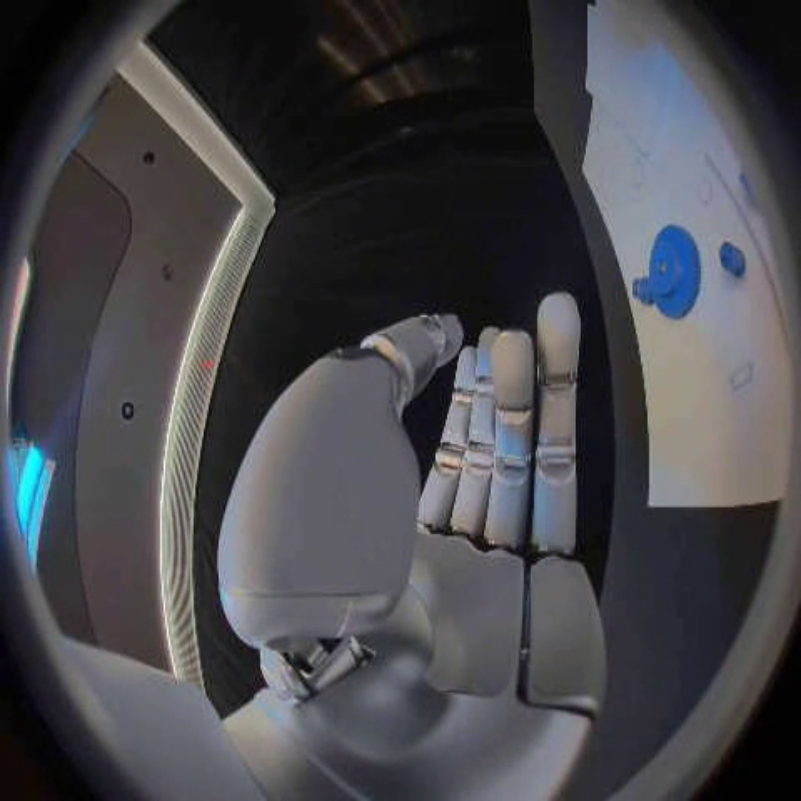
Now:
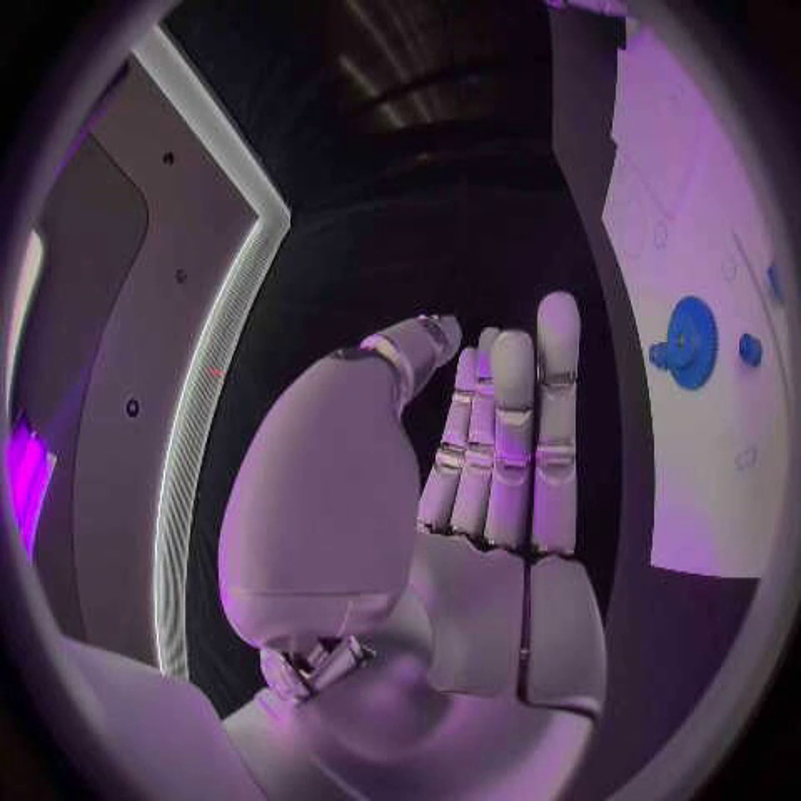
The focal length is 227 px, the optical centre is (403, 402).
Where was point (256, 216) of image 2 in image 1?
[240, 204]
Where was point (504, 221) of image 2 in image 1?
[490, 188]
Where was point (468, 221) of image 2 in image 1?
[453, 190]
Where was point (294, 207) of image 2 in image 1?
[278, 191]
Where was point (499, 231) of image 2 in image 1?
[485, 198]
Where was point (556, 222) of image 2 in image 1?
[543, 188]
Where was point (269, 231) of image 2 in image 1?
[253, 218]
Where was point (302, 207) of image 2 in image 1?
[286, 191]
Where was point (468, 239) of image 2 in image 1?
[454, 208]
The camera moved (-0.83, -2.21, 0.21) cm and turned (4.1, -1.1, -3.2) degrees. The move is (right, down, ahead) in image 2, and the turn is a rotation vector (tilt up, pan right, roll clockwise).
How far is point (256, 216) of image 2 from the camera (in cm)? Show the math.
In image 1: (240, 204)
Lens distortion: too large to triangulate
Depth ≈ 137.0 cm
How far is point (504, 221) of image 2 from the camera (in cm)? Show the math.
In image 1: (490, 188)
Lens distortion: too large to triangulate
Depth ≈ 69.8 cm
